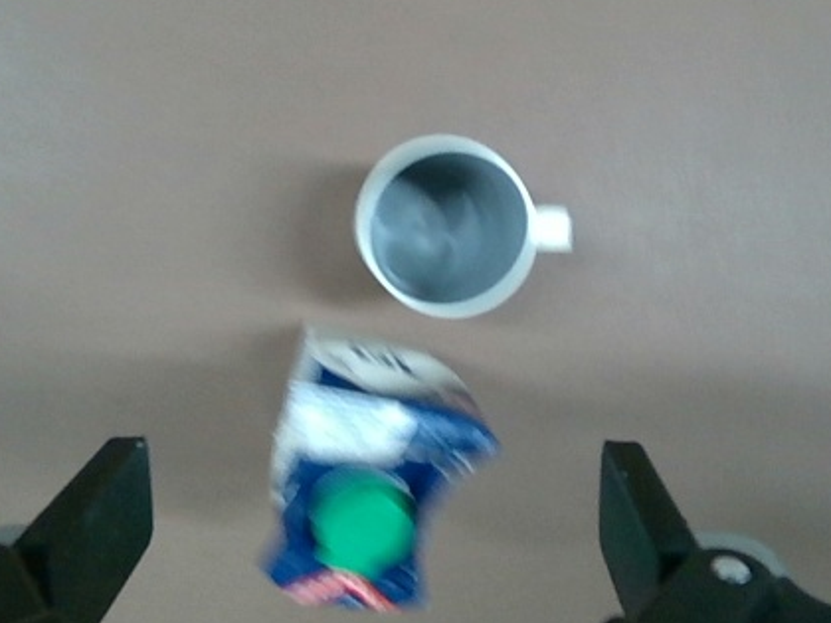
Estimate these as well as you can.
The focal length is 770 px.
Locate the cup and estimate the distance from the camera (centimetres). 444,228, 45 centimetres
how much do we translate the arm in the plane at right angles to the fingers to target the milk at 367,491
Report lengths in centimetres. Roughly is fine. Left: 1 centimetre, then down: 7 centimetres.
